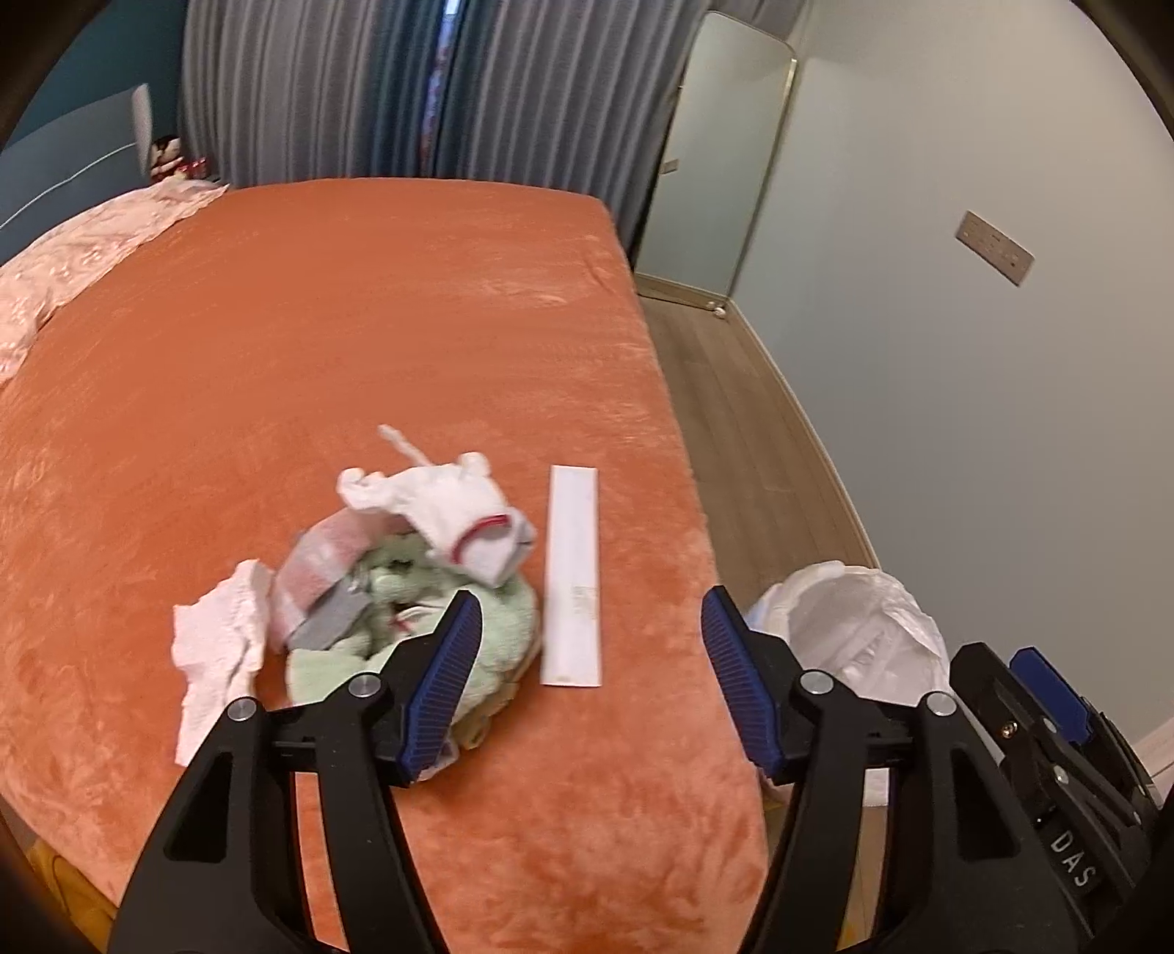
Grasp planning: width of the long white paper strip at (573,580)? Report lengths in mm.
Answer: 45 millimeters
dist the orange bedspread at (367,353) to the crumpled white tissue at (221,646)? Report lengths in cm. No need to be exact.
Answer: 41 centimeters
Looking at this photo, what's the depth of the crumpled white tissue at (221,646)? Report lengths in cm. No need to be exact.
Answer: 23 centimeters
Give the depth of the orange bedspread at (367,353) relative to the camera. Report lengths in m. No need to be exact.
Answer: 0.52 meters
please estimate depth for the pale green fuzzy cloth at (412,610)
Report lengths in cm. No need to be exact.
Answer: 30 centimeters
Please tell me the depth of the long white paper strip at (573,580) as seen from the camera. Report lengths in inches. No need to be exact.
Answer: 15 inches
